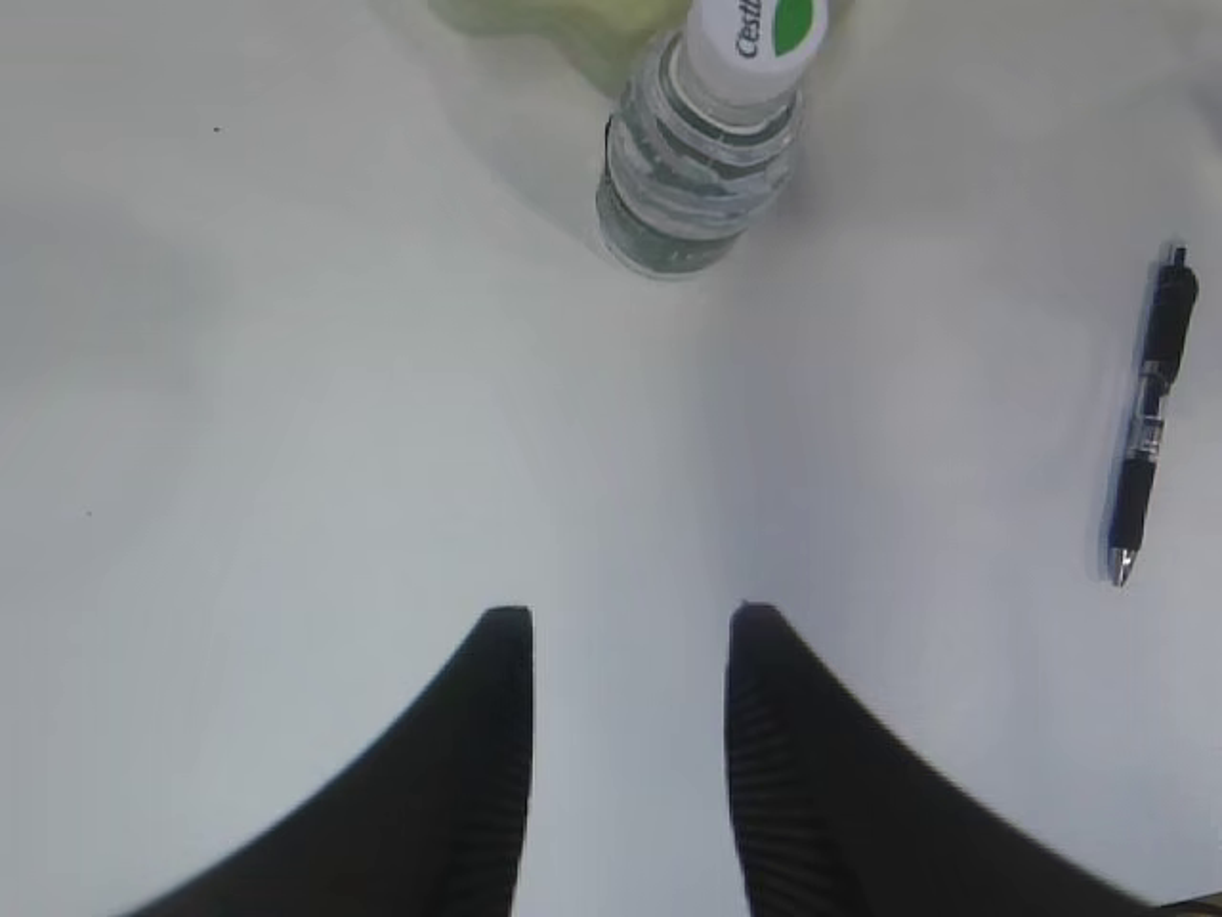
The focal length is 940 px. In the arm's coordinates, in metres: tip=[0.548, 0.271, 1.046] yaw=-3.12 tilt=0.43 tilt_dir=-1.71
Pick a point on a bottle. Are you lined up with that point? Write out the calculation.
Bottle: at (701, 132)
Going straight down, the gripper lands at: (574, 546)
Gap right in the image ≈ 0.031 m
Gap up in the image ≈ 0.123 m
Image right, in the arm's axes = (cos(yaw), sin(yaw)) = (cos(-3.12), sin(-3.12)) = (-1.000, -0.022)
Image up, in the arm's axes = (-sin(yaw), cos(yaw)) = (0.022, -1.000)
Move = gap right * image right + gap up * image up = 0.031 * (-1.000, -0.022) + 0.123 * (0.022, -1.000) = (-0.028, -0.124) m
New position = tip + move = (0.548, 0.271) + (-0.028, -0.124) = (0.520, 0.147) m
Length of the move = sqrt((-0.028)^2 + (-0.124)^2) = 0.127 m
Lined up (within 0.02 m)? 0.127 >= 0.02, so no
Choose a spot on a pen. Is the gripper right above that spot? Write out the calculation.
Pen: at (1177, 281)
Going straight down, the gripper lands at: (574, 546)
Gap right in the image ≈ 0.257 m
Gap up in the image ≈ 0.114 m
Image right, in the arm's axes = (cos(yaw), sin(yaw)) = (cos(-3.12), sin(-3.12)) = (-1.000, -0.022)
Image up, in the arm's axes = (-sin(yaw), cos(yaw)) = (0.022, -1.000)
Move = gap right * image right + gap up * image up = 0.257 * (-1.000, -0.022) + 0.114 * (0.022, -1.000) = (-0.254, -0.120) m
New position = tip + move = (0.548, 0.271) + (-0.254, -0.120) = (0.294, 0.151) m
Length of the move = sqrt((-0.254)^2 + (-0.120)^2) = 0.281 m
Lined up (within 0.02 m)? 0.281 >= 0.02, so no
